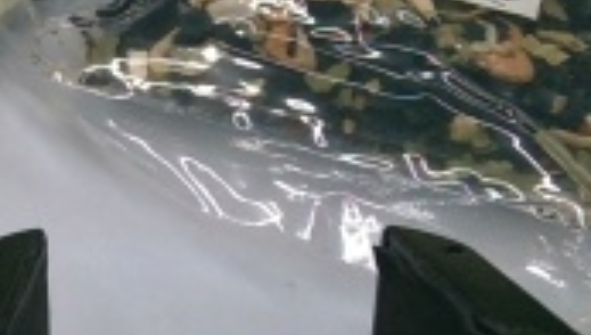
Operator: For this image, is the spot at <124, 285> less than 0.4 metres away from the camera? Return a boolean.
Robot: true
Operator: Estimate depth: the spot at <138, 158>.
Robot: 18.5 centimetres
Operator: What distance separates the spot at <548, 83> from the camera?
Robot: 19.9 centimetres
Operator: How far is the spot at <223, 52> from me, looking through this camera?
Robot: 19.5 centimetres
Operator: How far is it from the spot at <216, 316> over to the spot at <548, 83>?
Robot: 10.0 centimetres
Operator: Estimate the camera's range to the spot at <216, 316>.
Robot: 16.5 centimetres
